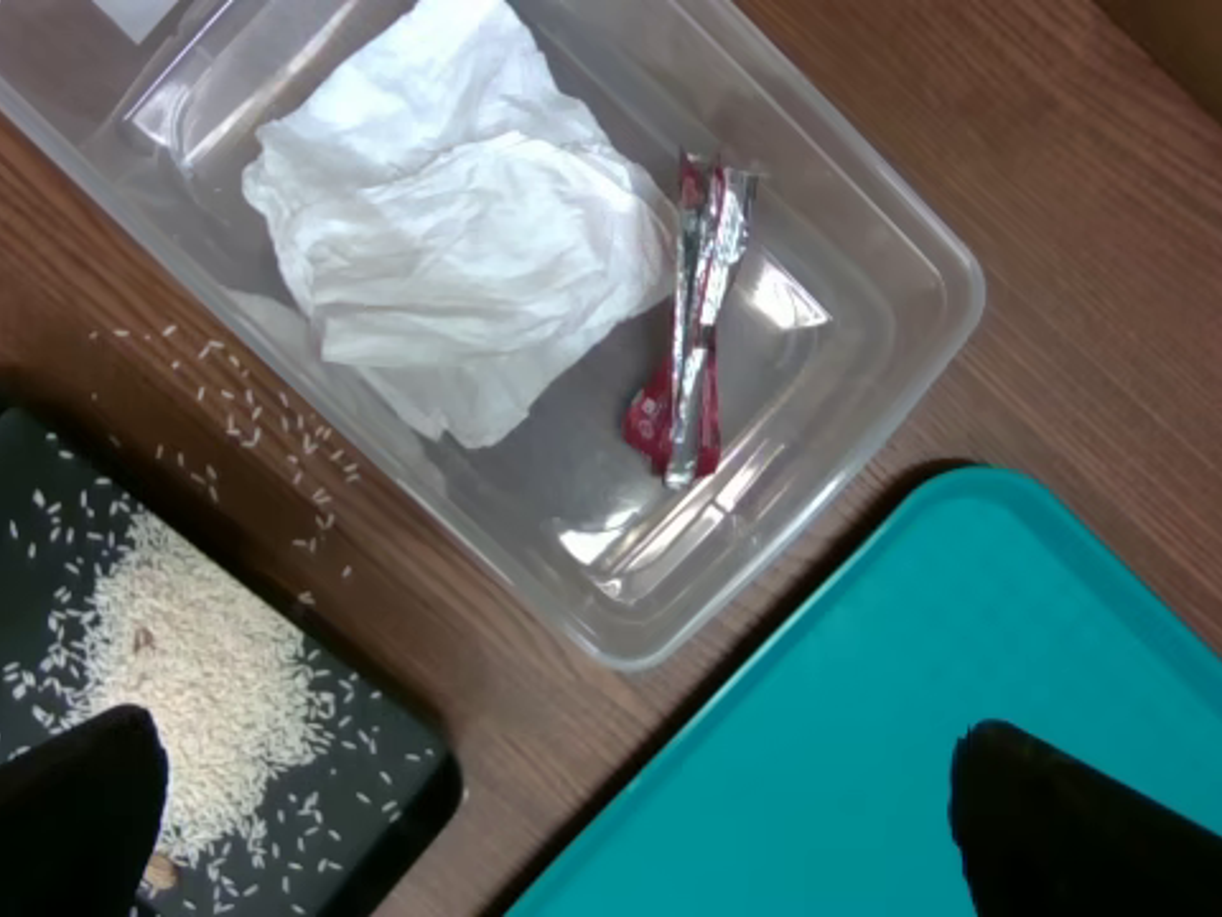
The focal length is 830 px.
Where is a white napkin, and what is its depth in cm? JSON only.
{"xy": [472, 230], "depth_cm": 32.8}
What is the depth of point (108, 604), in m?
0.359
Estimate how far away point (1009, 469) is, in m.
0.368
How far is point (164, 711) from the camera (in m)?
0.356
